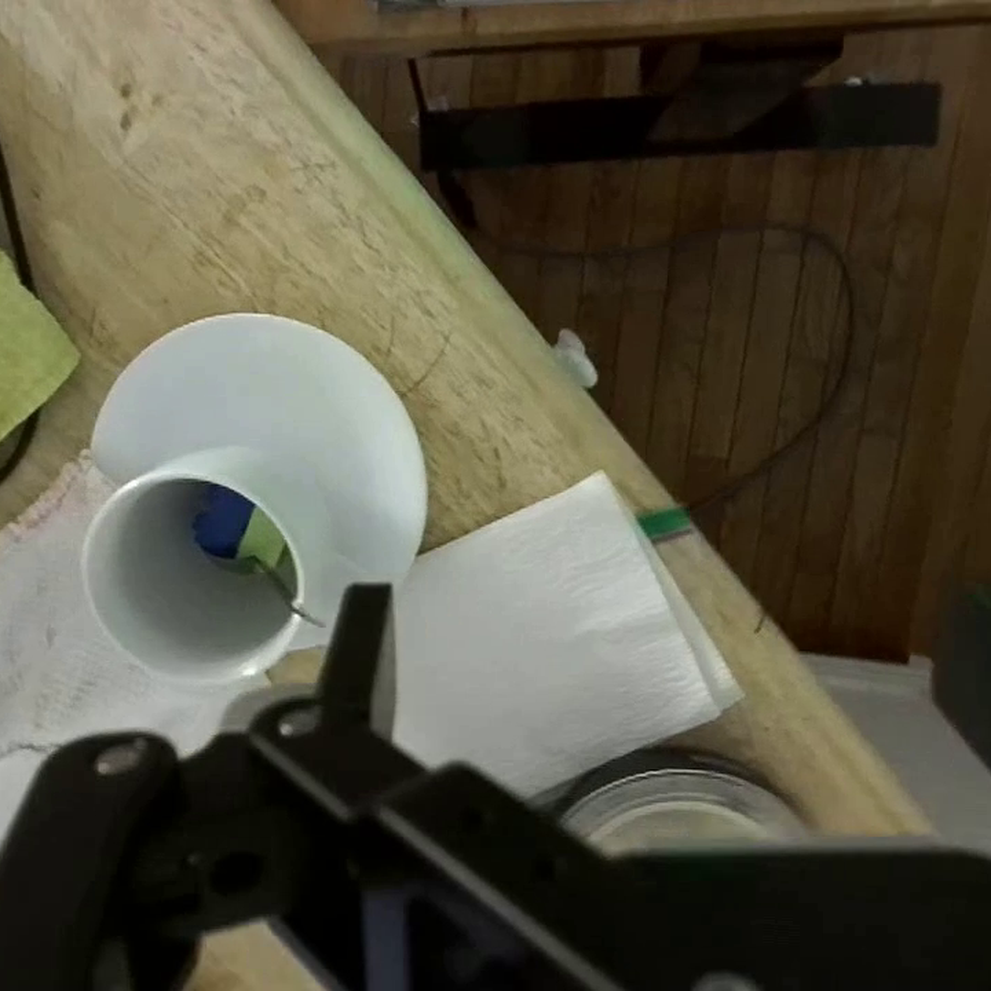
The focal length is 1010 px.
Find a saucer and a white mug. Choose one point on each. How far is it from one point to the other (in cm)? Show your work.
Saucer: at (262, 370), depth ≈ 49.2 cm
White mug: at (189, 577), depth ≈ 47.5 cm
Difference in the image plane ≈ 10.4 cm
Depth difference = 49.2 - 47.5 = 1.7 cm
Distance = √(difference in the image plane² + depth difference²) = √(10.4² + 1.7²) = 10.5 cm
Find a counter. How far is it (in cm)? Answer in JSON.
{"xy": [792, 708], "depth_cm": 52.5}
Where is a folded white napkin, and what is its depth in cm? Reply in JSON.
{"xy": [538, 635], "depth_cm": 52.3}
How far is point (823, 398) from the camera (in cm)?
145.6
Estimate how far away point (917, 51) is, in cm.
134.1
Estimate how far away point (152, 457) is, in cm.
50.8
